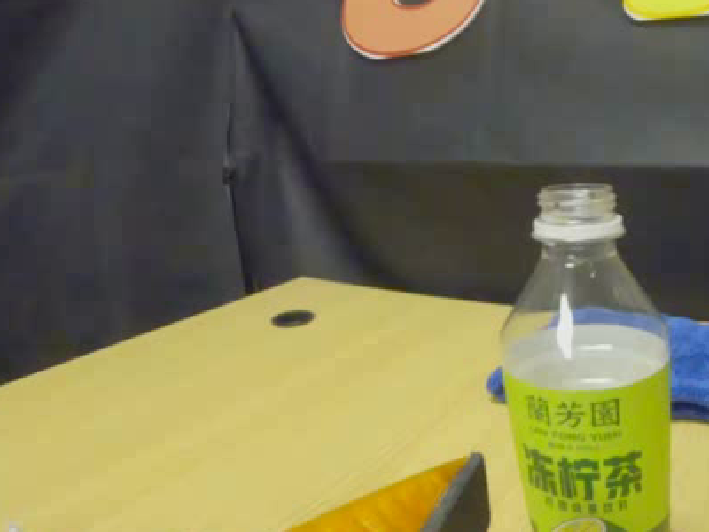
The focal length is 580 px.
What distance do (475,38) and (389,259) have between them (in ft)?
1.206

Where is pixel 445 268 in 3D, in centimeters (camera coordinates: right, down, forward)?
(12.1, 0.4, 74.1)

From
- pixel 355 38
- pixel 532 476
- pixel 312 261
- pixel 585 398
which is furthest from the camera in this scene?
pixel 312 261

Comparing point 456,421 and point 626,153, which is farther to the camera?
point 626,153

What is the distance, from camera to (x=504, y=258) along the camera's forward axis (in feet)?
2.166

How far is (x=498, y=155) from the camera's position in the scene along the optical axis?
2.062 feet

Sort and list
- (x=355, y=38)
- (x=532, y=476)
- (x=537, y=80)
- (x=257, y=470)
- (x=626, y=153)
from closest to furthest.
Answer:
(x=532, y=476) < (x=257, y=470) < (x=626, y=153) < (x=537, y=80) < (x=355, y=38)

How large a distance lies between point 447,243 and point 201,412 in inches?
15.77

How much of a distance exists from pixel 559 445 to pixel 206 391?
0.442m

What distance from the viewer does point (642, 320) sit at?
0.167 metres

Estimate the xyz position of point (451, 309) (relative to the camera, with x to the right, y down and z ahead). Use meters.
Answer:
(0.117, 0.059, 0.688)

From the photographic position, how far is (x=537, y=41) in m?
0.565

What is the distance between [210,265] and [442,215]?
55.6 centimetres

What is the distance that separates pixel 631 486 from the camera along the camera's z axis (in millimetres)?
167

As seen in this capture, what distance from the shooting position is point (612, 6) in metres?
0.486

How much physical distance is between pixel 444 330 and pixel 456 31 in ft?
1.364

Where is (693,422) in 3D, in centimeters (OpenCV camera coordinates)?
(22.3, 13.2, 33.1)

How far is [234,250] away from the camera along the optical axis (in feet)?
3.666

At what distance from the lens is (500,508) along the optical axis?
30.4 centimetres

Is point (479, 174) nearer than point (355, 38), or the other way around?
point (479, 174)

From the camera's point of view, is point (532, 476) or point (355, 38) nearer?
point (532, 476)

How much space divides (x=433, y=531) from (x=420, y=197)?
660 mm

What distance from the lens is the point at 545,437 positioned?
173 mm
